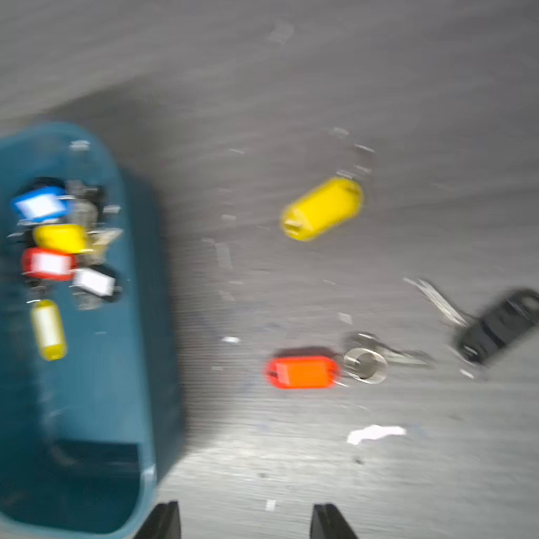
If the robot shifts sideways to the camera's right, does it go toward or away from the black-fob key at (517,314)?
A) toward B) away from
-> A
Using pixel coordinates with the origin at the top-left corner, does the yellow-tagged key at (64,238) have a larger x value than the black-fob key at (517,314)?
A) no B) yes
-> A
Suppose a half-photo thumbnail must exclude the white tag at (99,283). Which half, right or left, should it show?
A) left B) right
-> B
